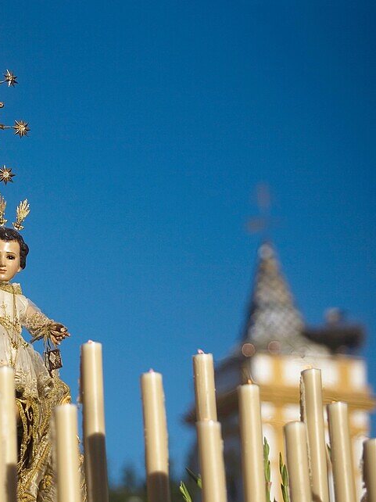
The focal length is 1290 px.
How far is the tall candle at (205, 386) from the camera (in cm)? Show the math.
Edges: (202, 351), (207, 420)
Actual span ≈ 14.5 cm
Span in pixels = √((207 − 202)² + (420 − 351)²) = 69 px
Distance from the camera = focal length × actual span / span in pixels = 1290 × 14.5 / 69 = 271.1 cm
